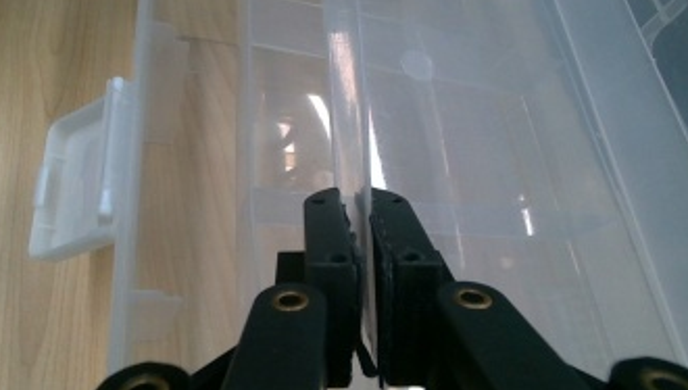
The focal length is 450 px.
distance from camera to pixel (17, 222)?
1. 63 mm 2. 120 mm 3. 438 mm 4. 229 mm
4

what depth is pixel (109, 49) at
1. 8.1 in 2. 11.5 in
2

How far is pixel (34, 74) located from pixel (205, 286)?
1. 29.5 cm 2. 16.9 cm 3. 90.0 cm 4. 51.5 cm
2

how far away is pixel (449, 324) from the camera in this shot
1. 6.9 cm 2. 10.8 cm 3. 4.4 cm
1

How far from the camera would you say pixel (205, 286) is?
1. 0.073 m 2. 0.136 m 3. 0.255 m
3

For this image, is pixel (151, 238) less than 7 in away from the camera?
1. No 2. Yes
1

